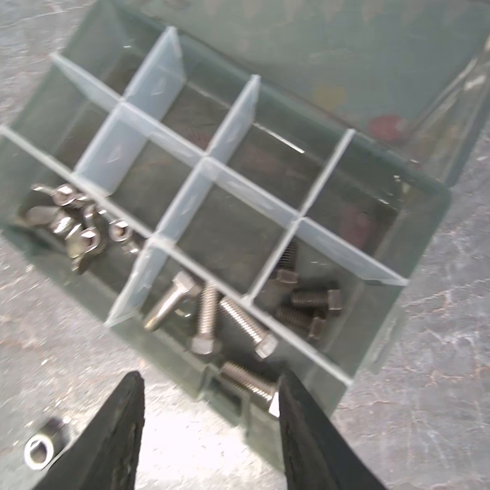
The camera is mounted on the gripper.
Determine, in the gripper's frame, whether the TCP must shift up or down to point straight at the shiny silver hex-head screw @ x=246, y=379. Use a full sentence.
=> In gripper coordinates, the vertical direction toward the shiny silver hex-head screw @ x=246, y=379 is down.
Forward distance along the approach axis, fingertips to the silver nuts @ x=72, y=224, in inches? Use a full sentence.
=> The along-axis distance from the fingertips to the silver nuts @ x=72, y=224 works out to 5.9 in.
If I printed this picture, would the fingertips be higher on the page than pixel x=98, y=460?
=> Yes.
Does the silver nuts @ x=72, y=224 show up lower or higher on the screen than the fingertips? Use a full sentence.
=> The silver nuts @ x=72, y=224 is higher in the camera image.
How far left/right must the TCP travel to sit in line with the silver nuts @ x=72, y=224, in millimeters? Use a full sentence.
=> For the fingers to line up with the silver nuts @ x=72, y=224, the hand should shift 115 mm left.
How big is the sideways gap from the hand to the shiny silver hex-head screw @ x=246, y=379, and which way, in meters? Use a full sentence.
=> The left/right displacement of the shiny silver hex-head screw @ x=246, y=379 relative to the tool tip is 0.027 m right.
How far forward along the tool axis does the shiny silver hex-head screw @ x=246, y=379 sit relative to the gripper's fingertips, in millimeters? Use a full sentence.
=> Along the tool axis, the shiny silver hex-head screw @ x=246, y=379 sits beyond the tool tip by 73 mm.
